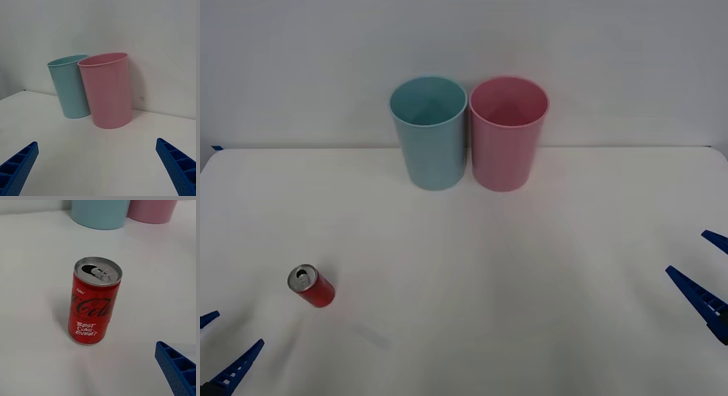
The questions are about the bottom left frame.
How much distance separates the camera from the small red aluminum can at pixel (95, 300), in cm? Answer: It's 22.3cm away.
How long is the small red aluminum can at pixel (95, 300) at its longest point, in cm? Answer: Around 10.7cm long.
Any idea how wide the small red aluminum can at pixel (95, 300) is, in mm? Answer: 50mm
